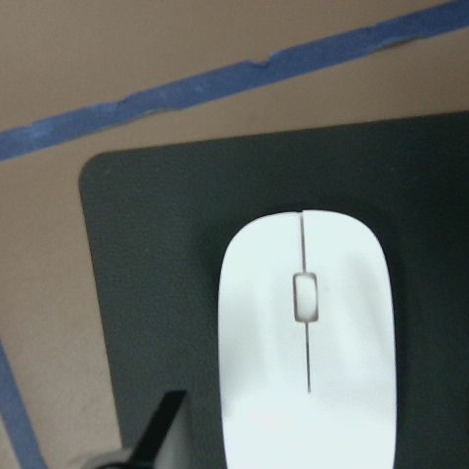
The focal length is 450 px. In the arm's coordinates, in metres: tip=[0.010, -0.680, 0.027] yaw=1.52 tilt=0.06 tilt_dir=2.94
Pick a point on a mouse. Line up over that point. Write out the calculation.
Mouse: at (308, 363)
Where the gripper would land: (326, 401)
Gap right in the image ≈ -0.007 m
Gap up in the image ≈ 0.014 m
Image right, in the arm's axes = (cos(yaw), sin(yaw)) = (cos(1.52), sin(1.52)) = (0.051, 0.999)
Image up, in the arm's axes = (-sin(yaw), cos(yaw)) = (-0.999, 0.051)
Move = gap right × image right + gap up × image up = -0.007 × (0.051, 0.999) + 0.014 × (-0.999, 0.051) = (-0.014, -0.006) m
Target = tip + move = (0.010, -0.680) + (-0.014, -0.006) = (-0.004, -0.686) m
Length of the move = √((-0.014)² + (-0.006)²) = 0.015 m
Lined up already (within 0.02 m)? 0.015 < 0.02, so yes
